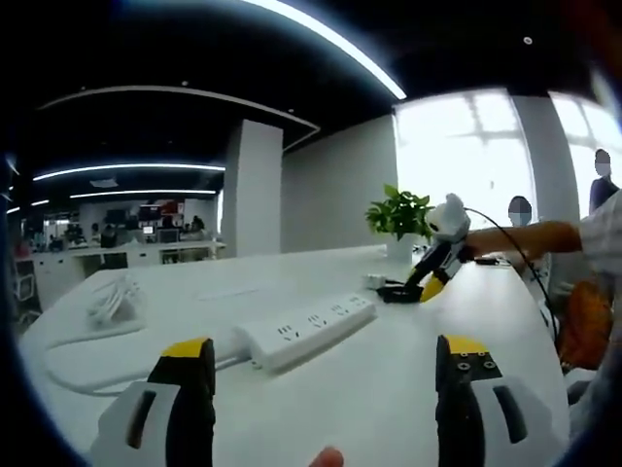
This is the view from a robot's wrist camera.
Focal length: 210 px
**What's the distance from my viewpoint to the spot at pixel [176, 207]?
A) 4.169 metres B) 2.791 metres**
A) 4.169 metres

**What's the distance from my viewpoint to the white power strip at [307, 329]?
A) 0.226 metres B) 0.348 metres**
A) 0.226 metres

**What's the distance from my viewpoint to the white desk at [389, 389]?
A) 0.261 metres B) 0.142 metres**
B) 0.142 metres

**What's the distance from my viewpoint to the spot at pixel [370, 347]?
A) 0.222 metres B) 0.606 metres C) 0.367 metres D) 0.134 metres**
A) 0.222 metres

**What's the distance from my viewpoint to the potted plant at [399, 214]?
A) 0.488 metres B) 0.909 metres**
B) 0.909 metres

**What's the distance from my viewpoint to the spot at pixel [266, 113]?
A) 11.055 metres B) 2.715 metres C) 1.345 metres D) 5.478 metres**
B) 2.715 metres

